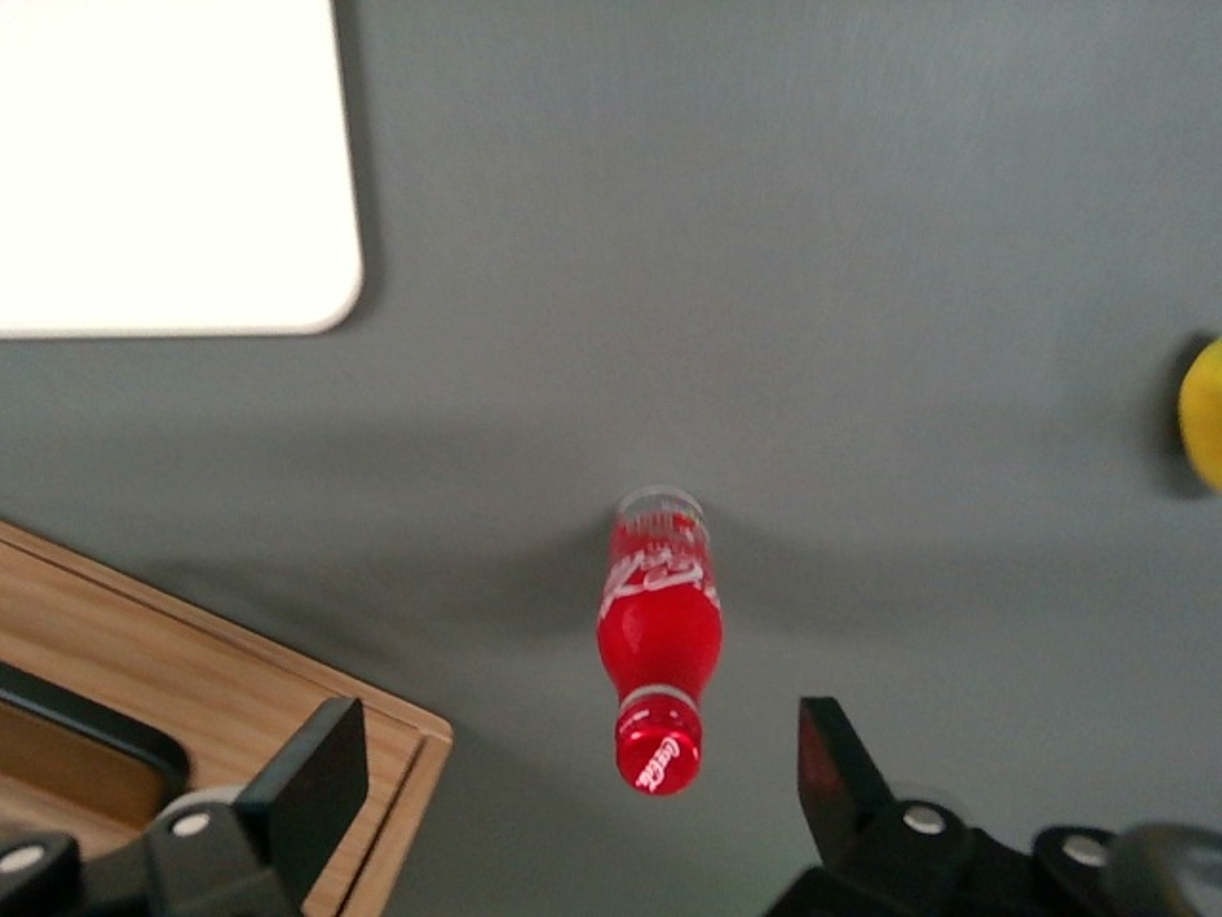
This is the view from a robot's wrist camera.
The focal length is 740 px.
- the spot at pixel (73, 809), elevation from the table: 0.143 m
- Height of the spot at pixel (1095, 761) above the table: 0.000 m
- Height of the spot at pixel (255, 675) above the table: 0.040 m
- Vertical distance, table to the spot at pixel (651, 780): 0.182 m
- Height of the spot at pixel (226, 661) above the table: 0.039 m
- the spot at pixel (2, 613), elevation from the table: 0.066 m
